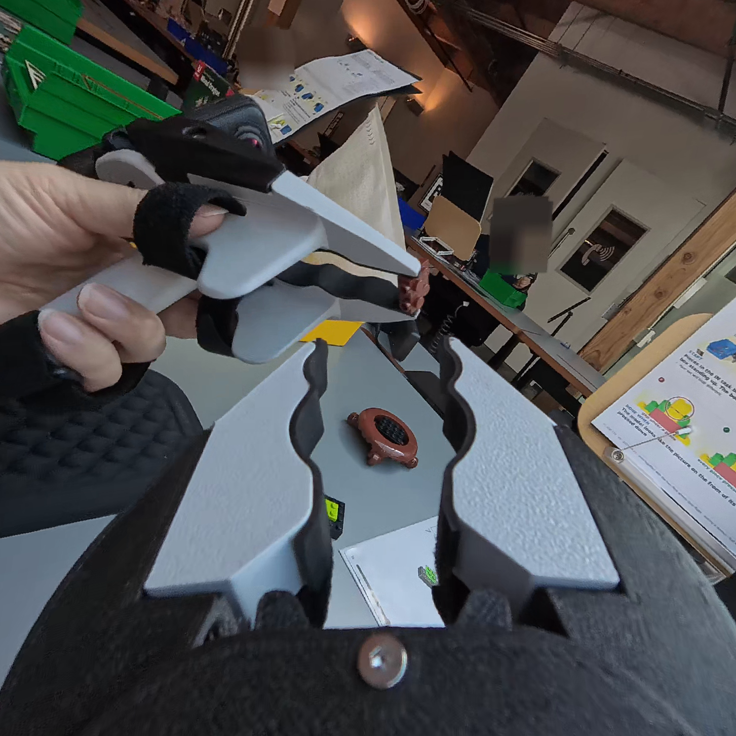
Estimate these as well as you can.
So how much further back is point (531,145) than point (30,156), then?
about 420.1 centimeters

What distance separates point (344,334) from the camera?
about 60.8 centimeters

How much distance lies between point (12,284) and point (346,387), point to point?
about 39.3 centimeters

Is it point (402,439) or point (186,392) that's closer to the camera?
point (186,392)

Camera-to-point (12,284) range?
about 16.7 centimeters

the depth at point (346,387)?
about 54.0 centimeters

